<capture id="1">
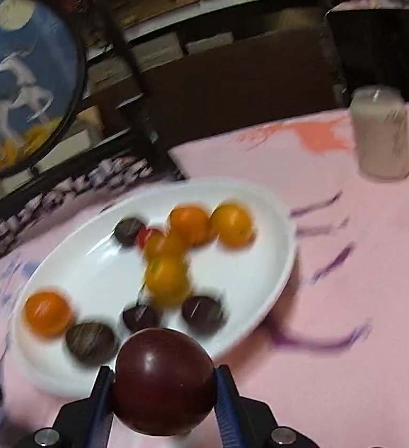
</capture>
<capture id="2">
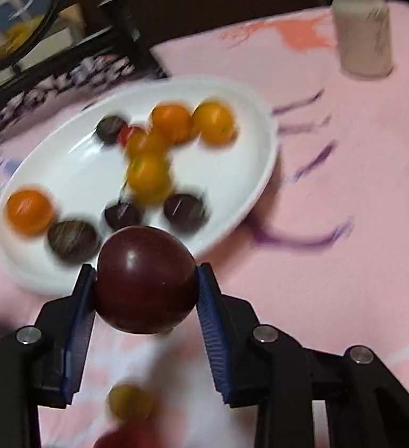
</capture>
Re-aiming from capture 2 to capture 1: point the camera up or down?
up
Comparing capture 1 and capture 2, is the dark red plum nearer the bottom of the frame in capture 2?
no
